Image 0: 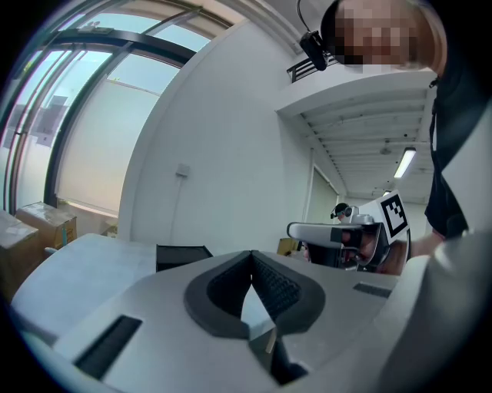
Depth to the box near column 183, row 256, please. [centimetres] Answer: 44.4 centimeters
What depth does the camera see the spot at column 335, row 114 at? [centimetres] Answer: 130.9 centimeters
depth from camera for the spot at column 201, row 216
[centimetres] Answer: 87.6 centimeters
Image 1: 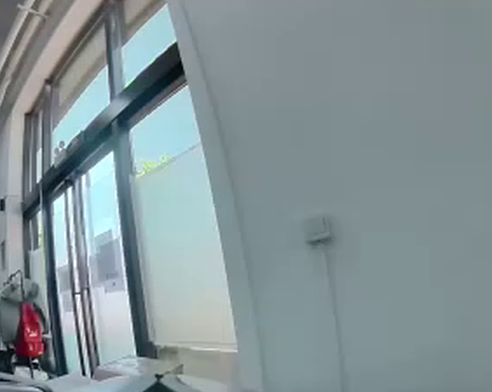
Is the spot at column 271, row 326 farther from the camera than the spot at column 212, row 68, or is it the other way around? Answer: the spot at column 212, row 68
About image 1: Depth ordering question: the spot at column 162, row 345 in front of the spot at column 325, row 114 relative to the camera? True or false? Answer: false
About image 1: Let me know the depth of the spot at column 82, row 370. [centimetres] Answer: 174.2 centimeters
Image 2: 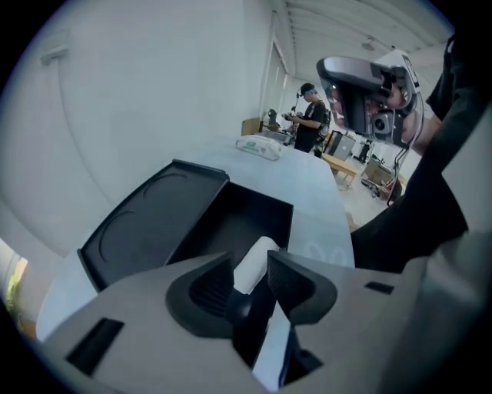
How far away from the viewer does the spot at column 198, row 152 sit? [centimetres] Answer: 42.9 centimeters
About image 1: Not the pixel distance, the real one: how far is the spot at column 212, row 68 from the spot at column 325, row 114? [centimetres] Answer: 60.9 centimeters
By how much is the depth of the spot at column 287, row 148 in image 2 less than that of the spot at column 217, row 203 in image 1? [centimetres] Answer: 53.1 centimeters
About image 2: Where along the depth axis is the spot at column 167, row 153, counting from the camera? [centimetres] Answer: 49.7 centimeters
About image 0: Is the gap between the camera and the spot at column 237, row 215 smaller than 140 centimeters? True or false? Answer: true
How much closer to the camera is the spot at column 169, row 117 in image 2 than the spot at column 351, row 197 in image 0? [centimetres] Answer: 380.1 centimeters
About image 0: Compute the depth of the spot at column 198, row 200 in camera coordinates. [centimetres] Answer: 85.7 centimeters
